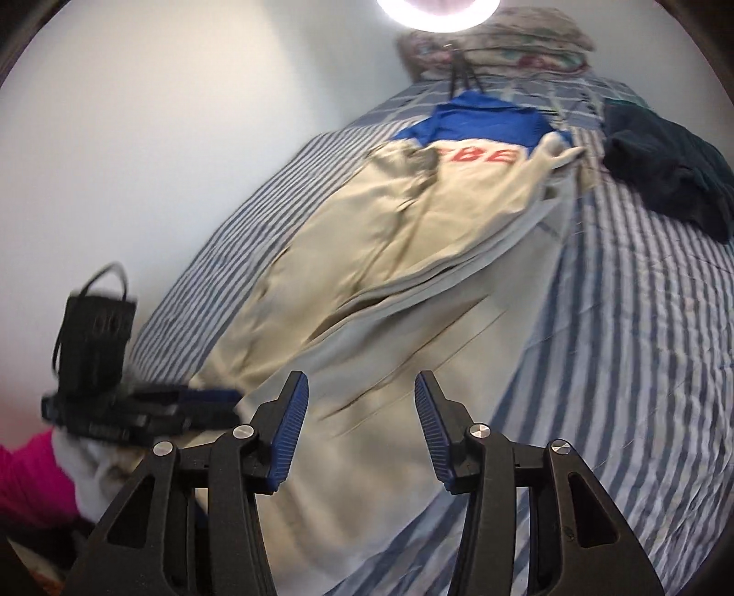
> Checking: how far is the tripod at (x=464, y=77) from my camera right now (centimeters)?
The depth of the tripod at (x=464, y=77) is 43.4 cm.
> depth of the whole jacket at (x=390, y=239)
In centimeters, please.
Seen from the camera, the whole jacket at (x=390, y=239) lies at a depth of 27.9 cm.
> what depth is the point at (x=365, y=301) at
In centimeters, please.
As far as I can tell, the point at (x=365, y=301) is 20.2 cm from the camera.
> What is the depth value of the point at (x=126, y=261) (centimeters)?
The camera's distance to the point at (x=126, y=261) comes out to 40.3 cm.
